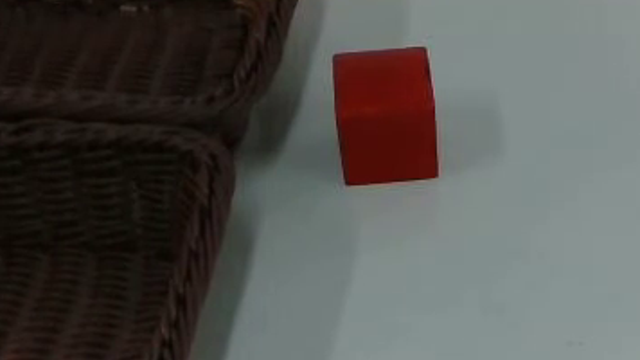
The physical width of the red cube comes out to 49 millimeters.
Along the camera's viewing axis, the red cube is 540 millimeters out.
